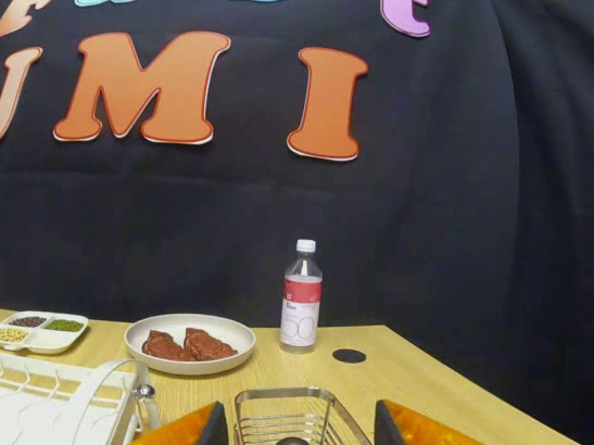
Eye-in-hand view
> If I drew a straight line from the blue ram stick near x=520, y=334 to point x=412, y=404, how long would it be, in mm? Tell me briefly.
I don't see a blue ram stick.
